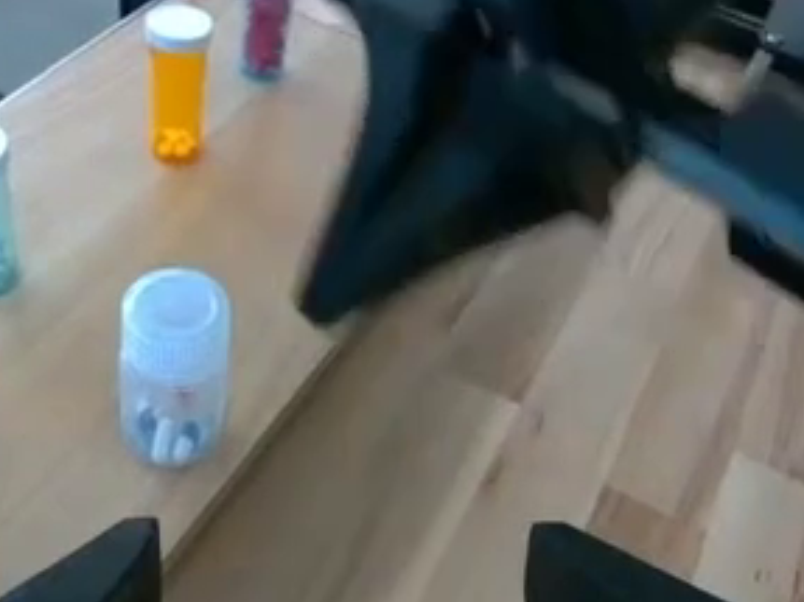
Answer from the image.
Q1. Cutting away the image from the bottom up, is the orange bottle at pixel (x=180, y=26) gone before the white cap at pixel (x=175, y=303)? Format: JSON
A1. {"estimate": "no"}

Q2. In a coordinate system for this image where y increases upward, would the orange bottle at pixel (x=180, y=26) get a higher y value than the white cap at pixel (x=175, y=303)? Format: JSON
A2. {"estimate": "yes"}

Q3. If this photo were rotated 360 degrees, which side would the orange bottle at pixel (x=180, y=26) be on, left or right? Format: JSON
A3. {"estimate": "left"}

